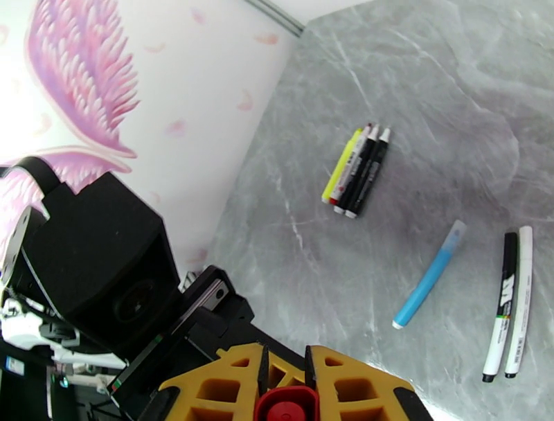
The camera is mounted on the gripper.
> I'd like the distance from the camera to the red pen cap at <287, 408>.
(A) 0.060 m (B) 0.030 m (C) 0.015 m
A
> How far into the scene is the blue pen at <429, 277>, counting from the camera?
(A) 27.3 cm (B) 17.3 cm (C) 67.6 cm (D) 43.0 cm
A
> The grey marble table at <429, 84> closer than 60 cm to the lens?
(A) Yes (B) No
A
